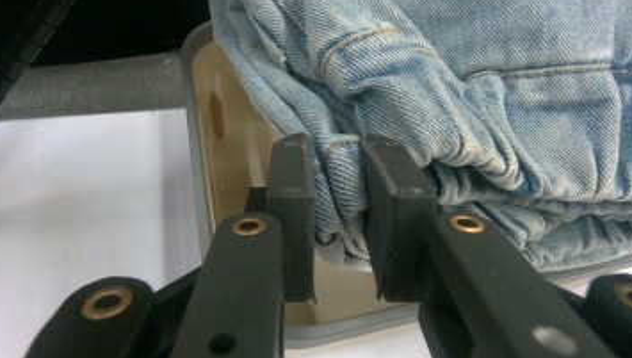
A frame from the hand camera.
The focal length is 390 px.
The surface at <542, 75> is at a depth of 13.2 centimetres.
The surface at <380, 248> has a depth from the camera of 9.0 centimetres.
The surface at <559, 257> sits 15.1 centimetres from the camera.
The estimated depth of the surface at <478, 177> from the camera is 13.0 centimetres.
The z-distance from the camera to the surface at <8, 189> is 24.5 centimetres.
